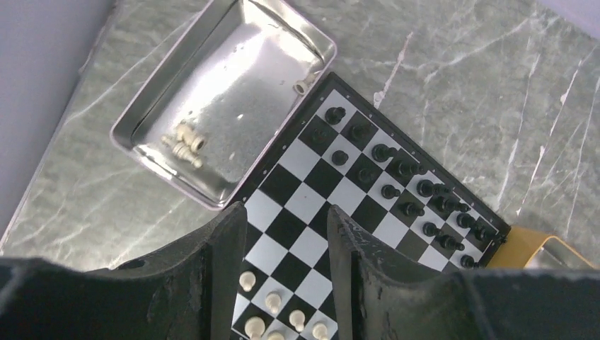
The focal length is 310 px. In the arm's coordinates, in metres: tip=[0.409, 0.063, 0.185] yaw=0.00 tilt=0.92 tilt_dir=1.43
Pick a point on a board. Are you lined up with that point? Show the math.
Board: pixel (296, 183)
Spot straight below the gripper: (265, 191)
Gap right in the image ≈ 0.031 m
Gap up in the image ≈ 0.009 m
Image right, in the arm's axes = (cos(yaw), sin(yaw)) = (cos(0.00), sin(0.00)) = (1.000, 0.000)
Image up, in the arm's axes = (-sin(yaw), cos(yaw)) = (0.000, 1.000)
Move = gap right * image right + gap up * image up = 0.031 * (1.000, 0.000) + 0.009 * (0.000, 1.000) = (0.031, 0.009) m
Target = tip + move = (0.409, 0.063) + (0.031, 0.009) = (0.440, 0.072) m
Distance to move = sqrt(0.031^2 + 0.009^2) = 0.032 m
Lined up (within 0.02 m)? 0.032 >= 0.02, so no
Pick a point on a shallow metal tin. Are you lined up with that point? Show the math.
Shallow metal tin: pixel (250, 47)
Spot straight below the gripper: (265, 191)
Gap right in the image ≈ -0.017 m
Gap up in the image ≈ 0.149 m
Image right, in the arm's axes = (cos(yaw), sin(yaw)) = (cos(0.00), sin(0.00)) = (1.000, 0.000)
Image up, in the arm's axes = (-sin(yaw), cos(yaw)) = (0.000, 1.000)
Move = gap right * image right + gap up * image up = -0.017 * (1.000, 0.000) + 0.149 * (0.000, 1.000) = (-0.017, 0.149) m
Target = tip + move = (0.409, 0.063) + (-0.017, 0.149) = (0.392, 0.212) m
Distance to move = sqrt((-0.017)^2 + 0.149^2) = 0.150 m
Lined up (within 0.02 m)? 0.150 >= 0.02, so no
